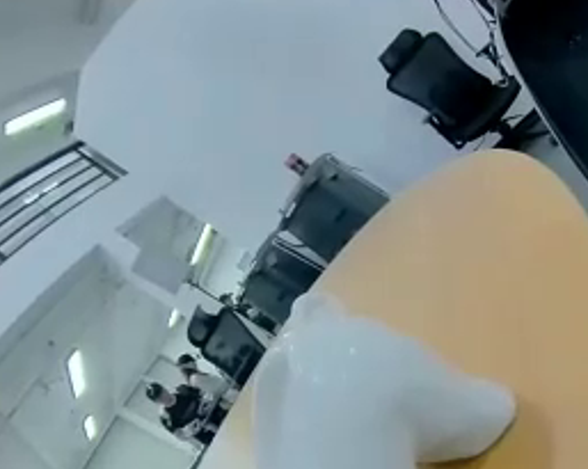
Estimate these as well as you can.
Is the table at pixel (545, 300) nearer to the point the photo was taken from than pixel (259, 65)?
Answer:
Yep
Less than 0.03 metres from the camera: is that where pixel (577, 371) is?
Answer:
Nope
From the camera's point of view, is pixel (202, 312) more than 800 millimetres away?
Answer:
Yep
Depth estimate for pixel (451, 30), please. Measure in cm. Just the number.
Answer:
187.8
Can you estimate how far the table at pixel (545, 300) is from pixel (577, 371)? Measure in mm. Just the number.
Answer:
40
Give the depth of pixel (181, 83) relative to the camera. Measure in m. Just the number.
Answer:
2.787
